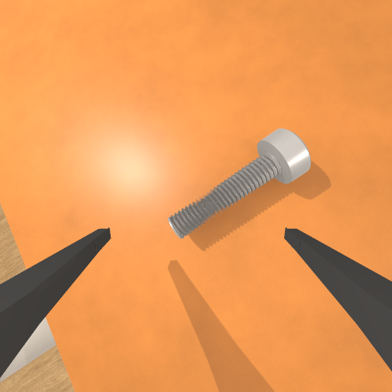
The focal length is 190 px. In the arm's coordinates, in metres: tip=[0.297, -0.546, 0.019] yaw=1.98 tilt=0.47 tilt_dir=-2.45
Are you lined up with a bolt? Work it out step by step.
Bolt: pixel (273, 161)
Going straight down, the gripper lands at: (204, 232)
Offset right in the image: about 0.053 m
Offset up in the image: about 0.050 m
Image right, in the arm's axes = (cos(yaw), sin(yaw)) = (cos(1.98), sin(1.98)) = (-0.398, 0.917)
Image up, in the arm's axes = (-sin(yaw), cos(yaw)) = (-0.917, -0.398)
Move = offset right * image right + offset up * image up = 0.053 * (-0.398, 0.917) + 0.050 * (-0.917, -0.398) = (-0.067, 0.029) m
Goal = tip + move = (0.297, -0.546) + (-0.067, 0.029) = (0.230, -0.517) m
Length of the move = sqrt((-0.067)^2 + 0.029^2) = 0.073 m
Lined up (within 0.02 m)? 0.073 >= 0.02, so no
